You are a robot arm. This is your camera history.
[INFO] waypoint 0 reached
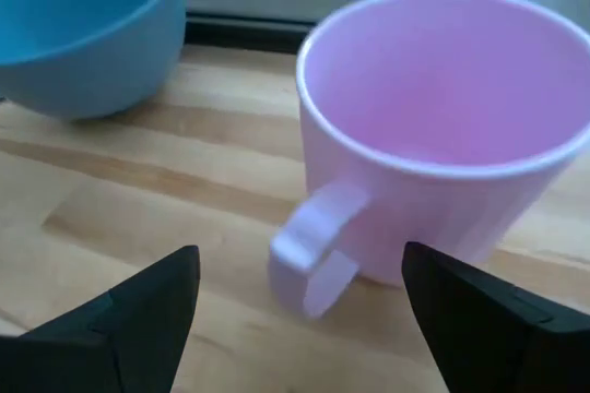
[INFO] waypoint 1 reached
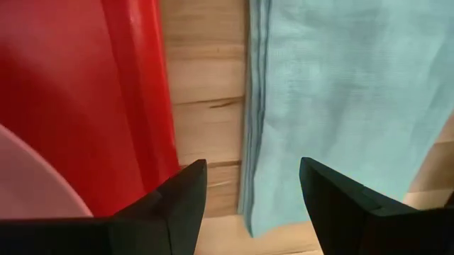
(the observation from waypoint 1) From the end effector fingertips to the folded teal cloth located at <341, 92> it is 6.1 cm.
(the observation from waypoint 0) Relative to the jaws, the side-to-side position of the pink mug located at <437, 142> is 7.1 cm right.
